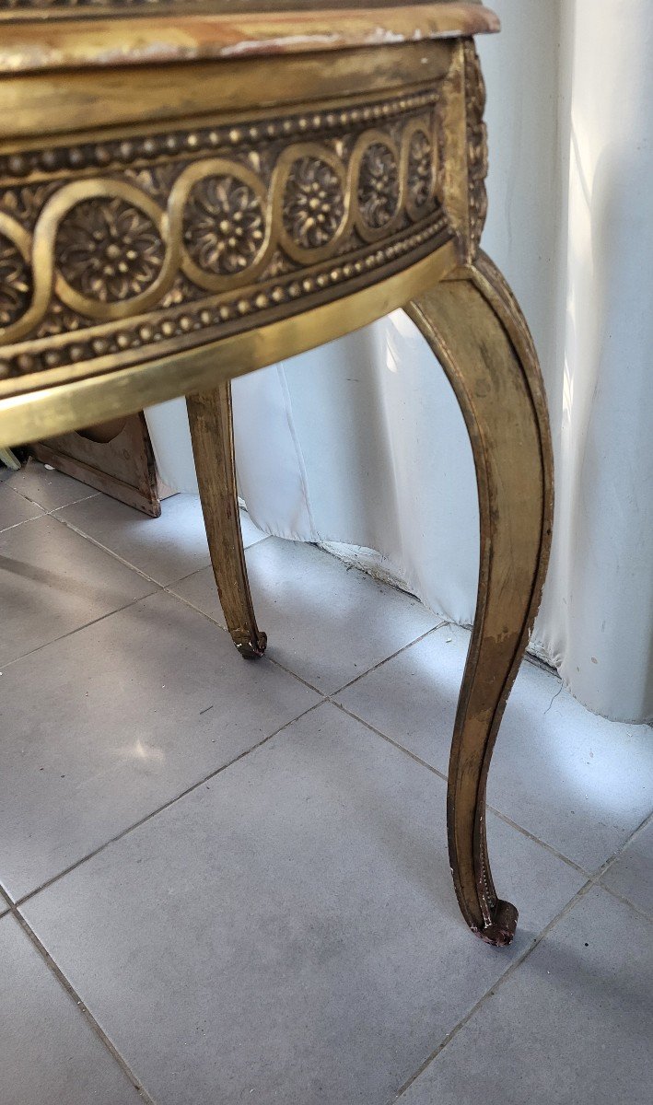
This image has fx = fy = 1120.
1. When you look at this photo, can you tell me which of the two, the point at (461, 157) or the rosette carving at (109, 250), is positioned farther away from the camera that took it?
the point at (461, 157)
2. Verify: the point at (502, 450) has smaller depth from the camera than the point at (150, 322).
no
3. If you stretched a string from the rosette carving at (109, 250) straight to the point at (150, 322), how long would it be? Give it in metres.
about 0.048 meters
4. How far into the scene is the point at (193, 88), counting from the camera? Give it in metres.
about 0.629 meters
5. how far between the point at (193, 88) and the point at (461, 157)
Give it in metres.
about 0.225 meters
